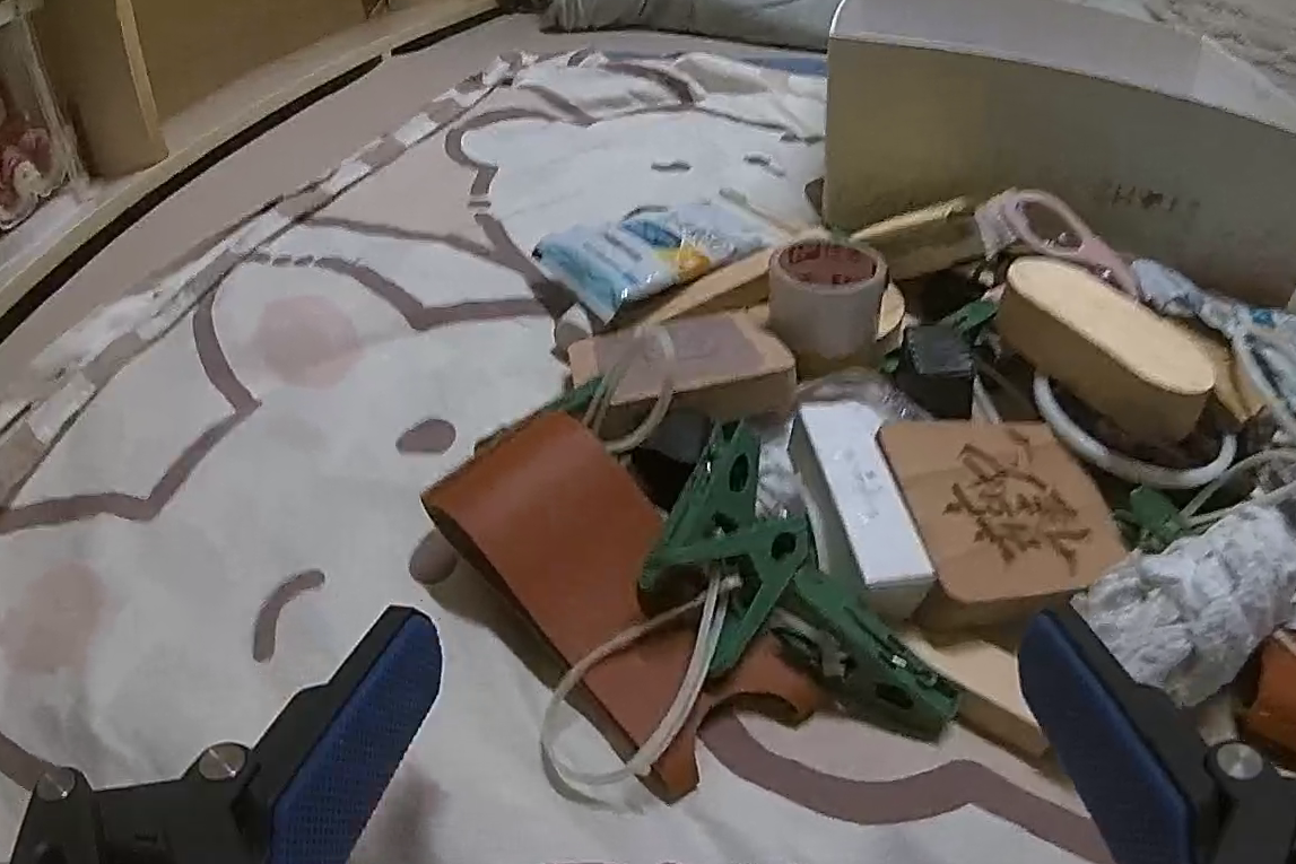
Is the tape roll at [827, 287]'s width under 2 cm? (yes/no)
no
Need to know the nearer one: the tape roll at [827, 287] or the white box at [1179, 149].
the tape roll
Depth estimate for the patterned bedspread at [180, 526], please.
17.4 cm
